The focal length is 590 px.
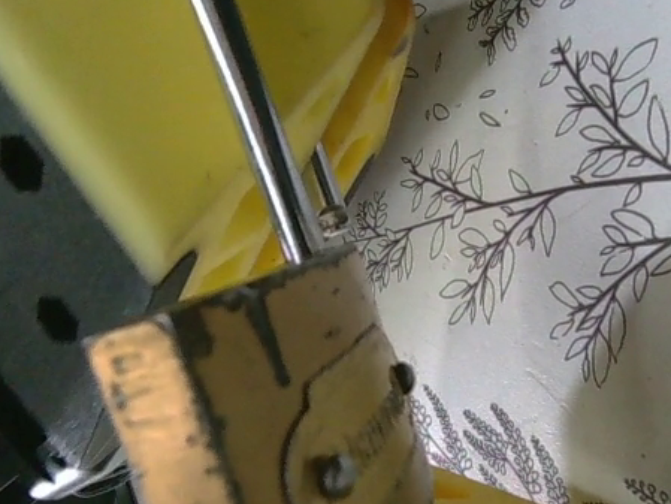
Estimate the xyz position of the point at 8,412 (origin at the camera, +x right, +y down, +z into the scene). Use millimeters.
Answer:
(-49, 24, 89)

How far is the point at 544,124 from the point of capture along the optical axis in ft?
0.278

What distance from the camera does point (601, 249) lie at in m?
0.075

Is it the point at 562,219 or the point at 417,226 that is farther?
the point at 417,226

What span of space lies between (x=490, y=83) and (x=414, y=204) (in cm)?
2.8

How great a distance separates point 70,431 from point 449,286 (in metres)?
0.063

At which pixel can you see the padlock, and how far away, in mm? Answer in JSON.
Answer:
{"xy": [274, 422], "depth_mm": 42}

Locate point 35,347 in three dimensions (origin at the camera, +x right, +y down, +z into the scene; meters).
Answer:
(-0.034, 0.011, 0.069)

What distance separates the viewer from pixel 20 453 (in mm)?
86

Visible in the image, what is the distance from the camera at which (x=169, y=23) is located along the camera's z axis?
2.46 inches

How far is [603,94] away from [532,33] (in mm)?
18

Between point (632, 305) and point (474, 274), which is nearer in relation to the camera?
point (632, 305)

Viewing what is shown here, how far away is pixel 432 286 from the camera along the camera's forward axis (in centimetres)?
10.8

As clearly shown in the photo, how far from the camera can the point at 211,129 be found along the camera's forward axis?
0.198ft

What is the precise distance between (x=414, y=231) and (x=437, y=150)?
0.016 meters

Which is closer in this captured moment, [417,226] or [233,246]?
[233,246]

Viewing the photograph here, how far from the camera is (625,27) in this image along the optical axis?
0.239 feet

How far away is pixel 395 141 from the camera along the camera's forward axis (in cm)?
12.1
